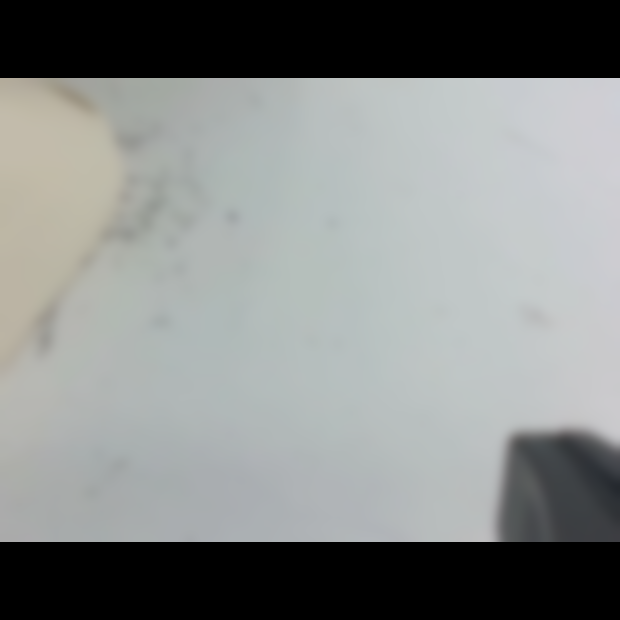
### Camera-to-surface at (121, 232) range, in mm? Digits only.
338

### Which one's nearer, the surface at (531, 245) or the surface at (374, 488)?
surface at (374, 488)

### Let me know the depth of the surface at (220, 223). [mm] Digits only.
351

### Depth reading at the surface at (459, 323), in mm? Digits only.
316

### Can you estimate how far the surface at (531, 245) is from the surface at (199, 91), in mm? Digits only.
219

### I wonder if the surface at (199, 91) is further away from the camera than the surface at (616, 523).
Yes

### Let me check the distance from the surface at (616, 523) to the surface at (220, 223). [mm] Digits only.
281

